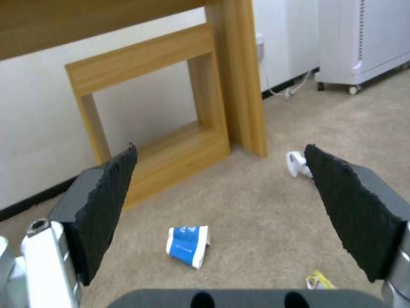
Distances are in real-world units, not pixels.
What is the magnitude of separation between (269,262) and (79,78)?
2.404 ft

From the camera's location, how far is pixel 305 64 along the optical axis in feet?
5.672

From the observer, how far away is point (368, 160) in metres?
0.720

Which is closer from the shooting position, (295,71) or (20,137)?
(20,137)

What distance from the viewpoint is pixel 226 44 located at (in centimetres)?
89.4

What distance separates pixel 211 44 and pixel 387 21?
1.064m

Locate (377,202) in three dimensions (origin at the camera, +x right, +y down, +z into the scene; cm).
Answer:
(6.5, 1.4, 7.7)

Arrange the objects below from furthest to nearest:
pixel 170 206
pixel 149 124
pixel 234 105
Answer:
pixel 149 124, pixel 234 105, pixel 170 206

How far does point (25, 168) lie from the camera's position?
3.618ft

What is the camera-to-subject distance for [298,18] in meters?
1.610

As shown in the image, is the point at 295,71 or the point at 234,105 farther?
the point at 295,71

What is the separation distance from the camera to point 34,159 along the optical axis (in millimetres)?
1109

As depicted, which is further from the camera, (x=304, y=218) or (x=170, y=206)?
(x=170, y=206)

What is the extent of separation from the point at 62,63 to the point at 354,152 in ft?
4.588

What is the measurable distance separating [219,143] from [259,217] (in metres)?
0.396

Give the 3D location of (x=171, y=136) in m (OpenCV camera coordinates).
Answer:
(-0.183, -0.070, 1.158)

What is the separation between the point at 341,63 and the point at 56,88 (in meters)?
1.597

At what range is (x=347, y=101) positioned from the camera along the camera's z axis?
1.155m

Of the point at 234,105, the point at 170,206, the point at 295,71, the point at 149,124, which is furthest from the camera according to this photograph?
the point at 295,71

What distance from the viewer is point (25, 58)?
102.1cm

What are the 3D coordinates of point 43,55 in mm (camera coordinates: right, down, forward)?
(-818, -371, 1049)

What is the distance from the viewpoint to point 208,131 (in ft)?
3.558

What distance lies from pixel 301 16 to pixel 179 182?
4.684 feet
